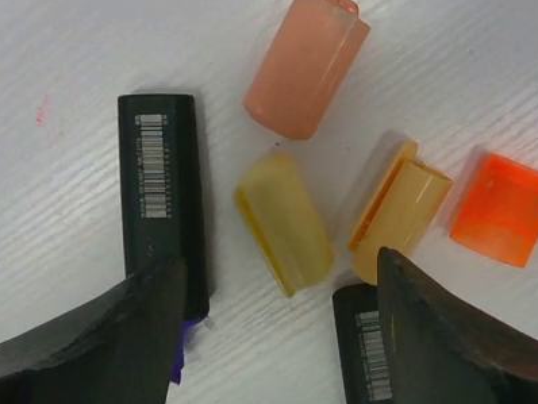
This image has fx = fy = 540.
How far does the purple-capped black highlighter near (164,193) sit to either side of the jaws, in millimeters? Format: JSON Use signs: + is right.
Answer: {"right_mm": -37}
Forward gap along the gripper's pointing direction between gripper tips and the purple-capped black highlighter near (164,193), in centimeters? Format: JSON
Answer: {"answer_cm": 2.7}
